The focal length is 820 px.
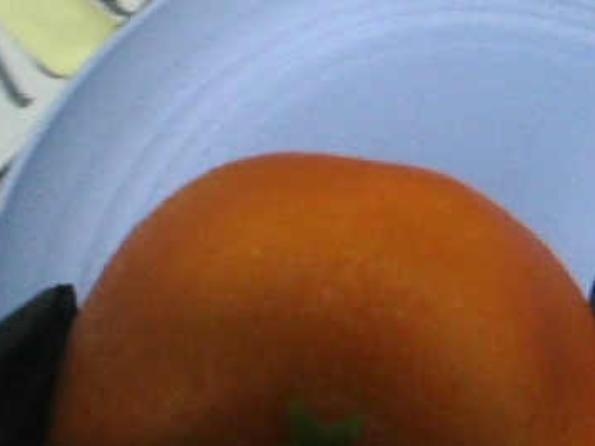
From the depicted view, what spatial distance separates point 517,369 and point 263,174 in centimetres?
3.6

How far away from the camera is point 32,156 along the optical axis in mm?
187

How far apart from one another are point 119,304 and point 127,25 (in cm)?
12.2

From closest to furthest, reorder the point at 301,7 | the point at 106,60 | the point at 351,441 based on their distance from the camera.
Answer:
1. the point at 351,441
2. the point at 106,60
3. the point at 301,7

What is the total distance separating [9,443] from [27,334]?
0.037 ft

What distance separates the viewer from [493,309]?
84 millimetres

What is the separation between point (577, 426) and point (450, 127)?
0.140 meters

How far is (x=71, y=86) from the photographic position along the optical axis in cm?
19.3

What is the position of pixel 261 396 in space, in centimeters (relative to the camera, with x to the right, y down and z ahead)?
(-0.3, 1.7, 8.0)

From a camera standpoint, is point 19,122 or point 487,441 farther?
point 19,122

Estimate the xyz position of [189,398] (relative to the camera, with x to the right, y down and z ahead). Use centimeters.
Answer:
(-1.0, 1.7, 8.1)

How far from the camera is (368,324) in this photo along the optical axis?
0.267 ft

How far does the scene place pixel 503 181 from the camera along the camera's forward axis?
0.210 metres

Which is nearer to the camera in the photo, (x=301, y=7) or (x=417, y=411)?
(x=417, y=411)

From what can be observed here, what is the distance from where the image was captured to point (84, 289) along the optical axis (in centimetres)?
19.2

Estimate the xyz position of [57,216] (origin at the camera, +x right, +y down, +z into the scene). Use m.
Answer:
(-0.054, -0.002, 0.190)

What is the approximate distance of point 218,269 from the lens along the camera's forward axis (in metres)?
0.086

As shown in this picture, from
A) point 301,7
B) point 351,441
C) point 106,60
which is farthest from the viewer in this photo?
point 301,7

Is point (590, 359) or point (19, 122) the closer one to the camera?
point (590, 359)

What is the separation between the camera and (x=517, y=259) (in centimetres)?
9.2

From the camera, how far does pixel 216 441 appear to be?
79mm

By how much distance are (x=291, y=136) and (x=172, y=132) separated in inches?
1.20

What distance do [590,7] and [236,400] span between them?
17.8 cm
